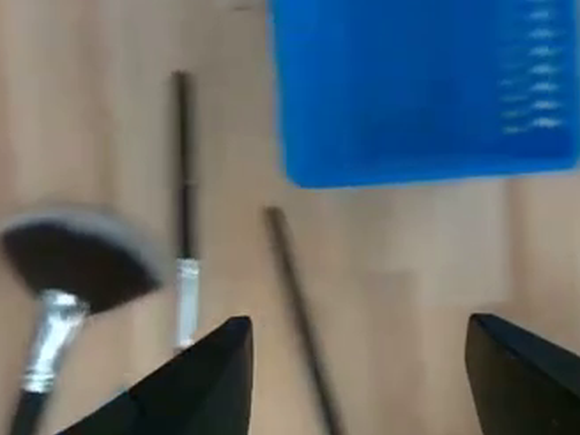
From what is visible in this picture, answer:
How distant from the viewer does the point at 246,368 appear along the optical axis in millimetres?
94

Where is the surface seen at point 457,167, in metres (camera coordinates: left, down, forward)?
(-0.063, -0.019, 0.214)

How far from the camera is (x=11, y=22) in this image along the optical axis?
0.860 feet

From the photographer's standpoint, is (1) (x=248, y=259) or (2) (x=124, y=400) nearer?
(2) (x=124, y=400)

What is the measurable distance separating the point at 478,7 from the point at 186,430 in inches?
9.95

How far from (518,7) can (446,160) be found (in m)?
0.07

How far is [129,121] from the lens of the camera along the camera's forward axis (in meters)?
0.26

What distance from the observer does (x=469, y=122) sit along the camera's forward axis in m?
0.27

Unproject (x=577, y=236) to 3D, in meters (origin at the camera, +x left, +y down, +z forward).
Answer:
(-0.139, 0.009, 0.271)

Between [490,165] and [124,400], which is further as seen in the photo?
[490,165]

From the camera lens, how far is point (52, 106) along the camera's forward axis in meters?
0.26

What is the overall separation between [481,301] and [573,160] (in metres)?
0.09

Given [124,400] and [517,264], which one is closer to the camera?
[124,400]

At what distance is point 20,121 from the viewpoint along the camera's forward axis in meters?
0.26

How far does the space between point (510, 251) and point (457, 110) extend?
72mm

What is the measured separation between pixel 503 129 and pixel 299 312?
126 millimetres

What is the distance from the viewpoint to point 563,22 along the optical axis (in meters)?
0.22

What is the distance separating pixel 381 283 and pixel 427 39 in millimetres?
115

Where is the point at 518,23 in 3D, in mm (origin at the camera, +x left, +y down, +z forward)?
(-99, -84, 248)

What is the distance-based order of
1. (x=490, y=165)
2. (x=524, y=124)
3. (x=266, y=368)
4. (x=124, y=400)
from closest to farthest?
(x=124, y=400), (x=490, y=165), (x=524, y=124), (x=266, y=368)

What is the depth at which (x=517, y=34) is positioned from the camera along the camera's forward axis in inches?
9.84

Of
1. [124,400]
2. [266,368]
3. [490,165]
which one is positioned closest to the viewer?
[124,400]

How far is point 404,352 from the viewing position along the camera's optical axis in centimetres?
27.0
